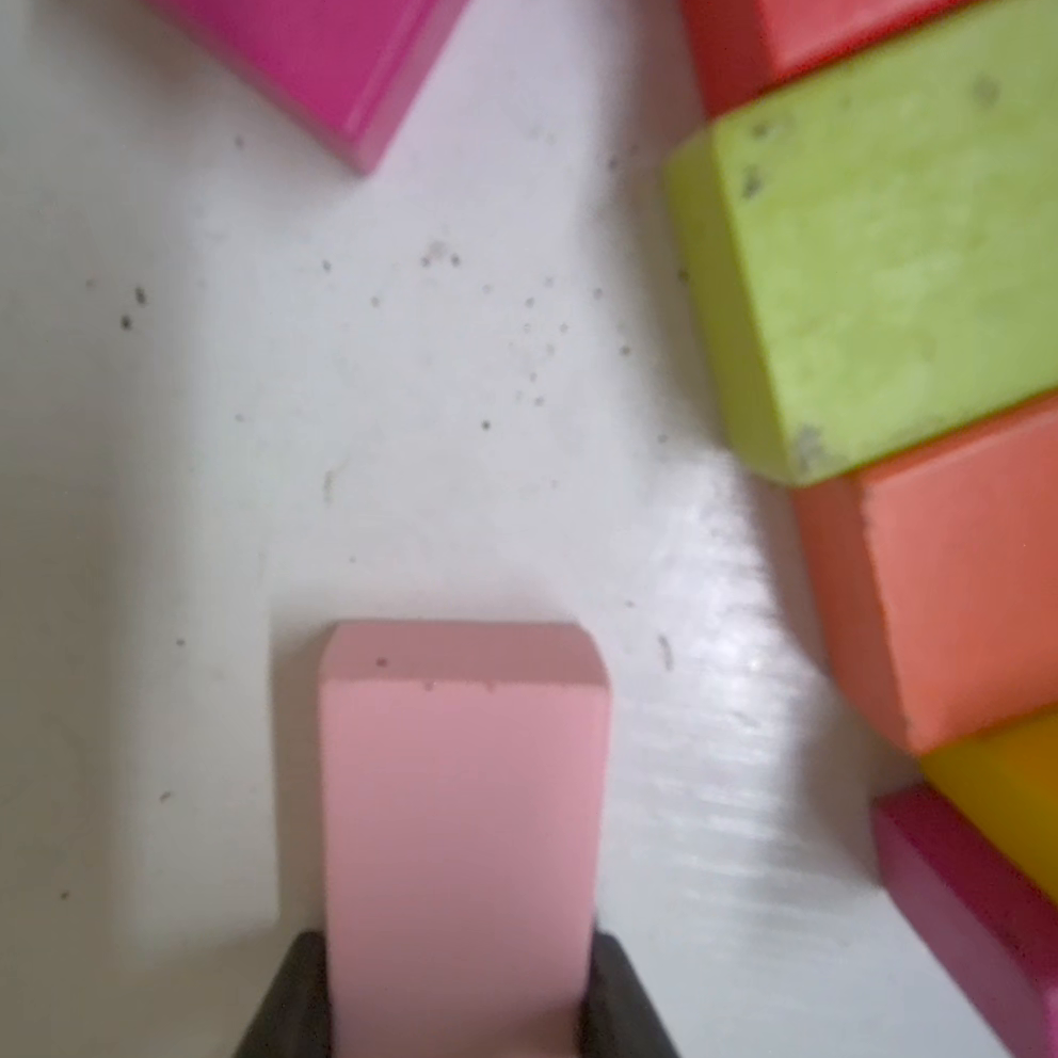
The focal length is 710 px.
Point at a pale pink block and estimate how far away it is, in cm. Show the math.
Pixel: (464, 712)
Edge pixels: (326, 887), (594, 890)
Size in pixels = √((594 − 326)² + (890 − 887)²) = 268 px
Real size ≈ 2.8 cm
Distance = focal length × real size ÷ size in pixels = 710 × 2.8 ÷ 268 = 7.4 cm
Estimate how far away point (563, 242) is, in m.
0.07
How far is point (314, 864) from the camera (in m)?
0.09
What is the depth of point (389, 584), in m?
0.08
